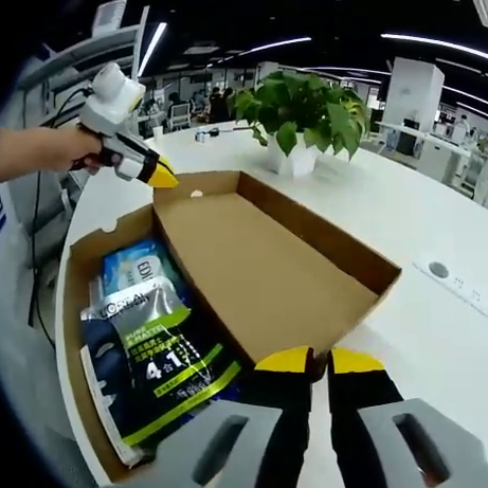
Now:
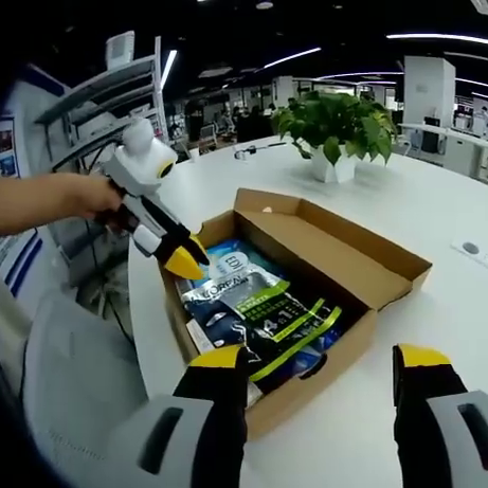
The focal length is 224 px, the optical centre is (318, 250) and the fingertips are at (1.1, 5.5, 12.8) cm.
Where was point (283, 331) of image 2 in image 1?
[166, 384]
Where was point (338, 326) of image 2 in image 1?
[236, 386]
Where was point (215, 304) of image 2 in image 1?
[108, 329]
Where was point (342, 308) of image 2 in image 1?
[241, 365]
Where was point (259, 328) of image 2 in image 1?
[141, 374]
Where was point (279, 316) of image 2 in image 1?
[165, 361]
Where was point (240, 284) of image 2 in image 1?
[139, 304]
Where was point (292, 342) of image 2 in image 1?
[175, 401]
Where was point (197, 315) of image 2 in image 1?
[89, 341]
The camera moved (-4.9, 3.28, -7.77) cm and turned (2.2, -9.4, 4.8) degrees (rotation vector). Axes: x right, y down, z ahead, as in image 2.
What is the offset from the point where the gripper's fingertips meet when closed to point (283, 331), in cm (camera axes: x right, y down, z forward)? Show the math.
Match in image 1: (166, 384)
Lens distortion: too large to triangulate
Depth ≈ 20.2 cm
Right of the camera ≈ -3.4 cm
Down from the camera ≈ 7.8 cm
Offset = (right, down, depth) − fingertips = (-3.4, 7.8, 20.2) − (1.1, 5.5, 12.8) = (-4.5, 2.3, 7.4) cm
Would closing now pinch that exact spot? no
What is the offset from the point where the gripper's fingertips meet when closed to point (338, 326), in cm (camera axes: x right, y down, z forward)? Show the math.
Match in image 1: (236, 386)
Lens distortion: too large to triangulate
Depth ≈ 21.6 cm
Right of the camera ≈ 2.0 cm
Down from the camera ≈ 7.7 cm
Offset = (right, down, depth) − fingertips = (2.0, 7.7, 21.6) − (1.1, 5.5, 12.8) = (0.9, 2.2, 8.8) cm
Would closing now pinch that exact spot? no
